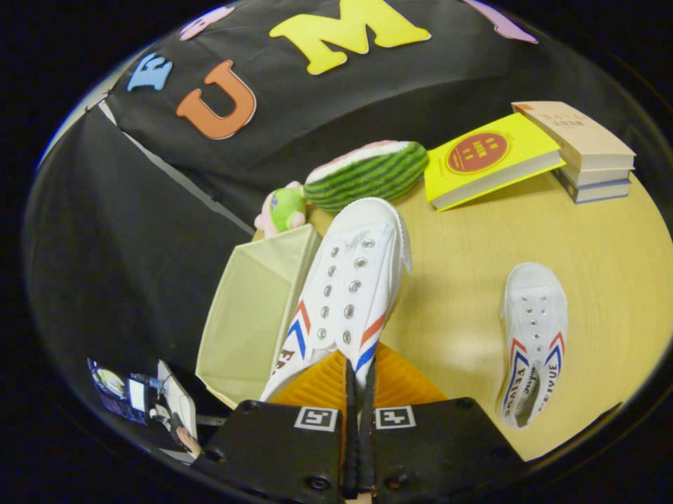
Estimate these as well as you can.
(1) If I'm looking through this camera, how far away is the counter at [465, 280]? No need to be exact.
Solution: 30 cm
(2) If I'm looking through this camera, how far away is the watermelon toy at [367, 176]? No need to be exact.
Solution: 40 cm
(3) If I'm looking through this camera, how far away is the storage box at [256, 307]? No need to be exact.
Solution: 38 cm
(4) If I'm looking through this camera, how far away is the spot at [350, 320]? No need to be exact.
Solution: 13 cm
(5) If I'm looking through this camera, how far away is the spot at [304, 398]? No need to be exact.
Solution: 8 cm
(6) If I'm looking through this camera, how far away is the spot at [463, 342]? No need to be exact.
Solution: 25 cm
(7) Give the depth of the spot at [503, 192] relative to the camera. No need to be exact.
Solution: 33 cm
